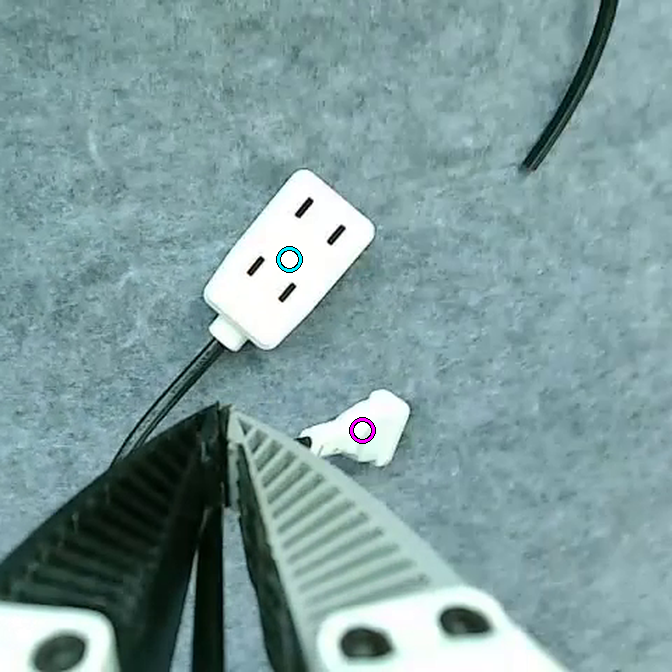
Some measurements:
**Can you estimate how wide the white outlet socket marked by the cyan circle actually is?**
3.0cm

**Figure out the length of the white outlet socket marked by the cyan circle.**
5.8cm

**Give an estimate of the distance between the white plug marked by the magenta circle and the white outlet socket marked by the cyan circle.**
6.5cm

